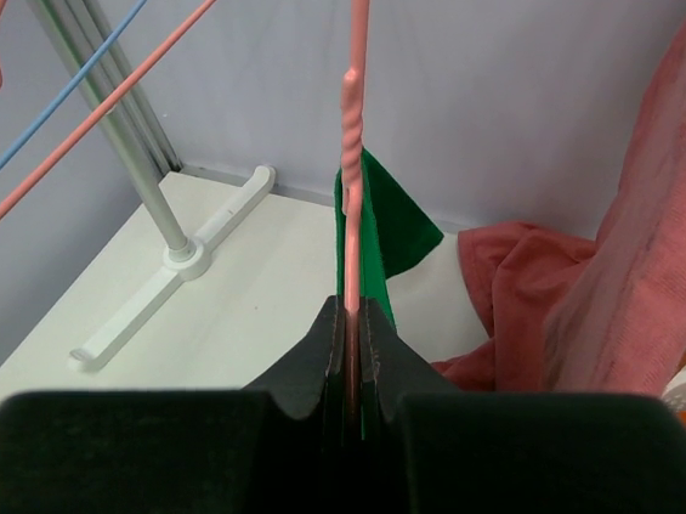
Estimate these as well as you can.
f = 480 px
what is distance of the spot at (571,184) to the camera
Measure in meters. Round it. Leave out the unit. 0.53
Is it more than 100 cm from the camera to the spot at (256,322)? No.
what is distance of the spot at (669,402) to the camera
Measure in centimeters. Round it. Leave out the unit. 40
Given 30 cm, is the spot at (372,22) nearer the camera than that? No.
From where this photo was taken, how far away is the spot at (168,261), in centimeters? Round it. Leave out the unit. 63
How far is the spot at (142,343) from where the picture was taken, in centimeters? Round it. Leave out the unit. 59
